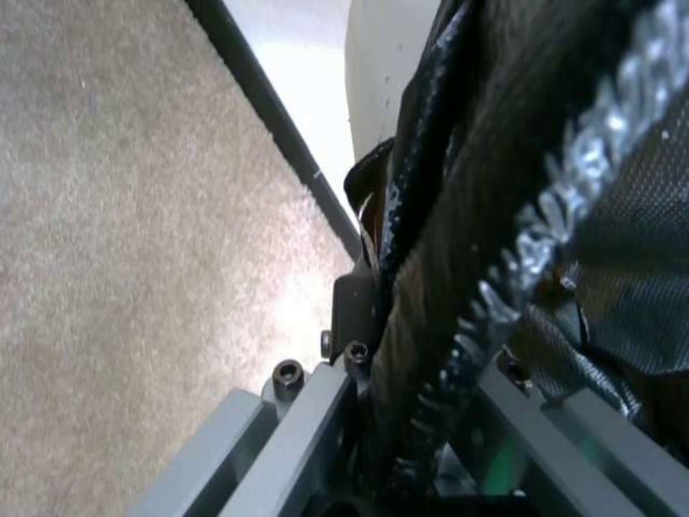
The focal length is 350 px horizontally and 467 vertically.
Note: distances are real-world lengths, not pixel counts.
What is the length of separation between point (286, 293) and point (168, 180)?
0.244 meters

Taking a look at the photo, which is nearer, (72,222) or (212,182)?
(72,222)

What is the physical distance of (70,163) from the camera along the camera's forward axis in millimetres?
363

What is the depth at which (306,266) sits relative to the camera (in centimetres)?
65.6

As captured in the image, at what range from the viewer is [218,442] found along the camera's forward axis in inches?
2.96

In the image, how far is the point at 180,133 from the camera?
1.502 ft

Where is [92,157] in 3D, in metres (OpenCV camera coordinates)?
(-0.274, -0.086, 0.378)

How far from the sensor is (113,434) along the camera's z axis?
1.335ft

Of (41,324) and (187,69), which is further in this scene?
(187,69)

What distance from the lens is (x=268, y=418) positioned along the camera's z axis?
8.7 cm

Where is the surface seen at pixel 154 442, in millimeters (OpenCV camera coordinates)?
(-239, 172, 441)

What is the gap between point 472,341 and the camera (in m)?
0.060

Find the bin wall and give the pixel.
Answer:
[376,79]

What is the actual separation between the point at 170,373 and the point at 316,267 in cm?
29.9

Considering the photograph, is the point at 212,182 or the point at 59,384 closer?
the point at 59,384

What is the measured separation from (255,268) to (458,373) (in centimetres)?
53.1

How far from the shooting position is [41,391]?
13.84 inches

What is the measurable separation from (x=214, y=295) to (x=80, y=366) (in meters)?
0.172
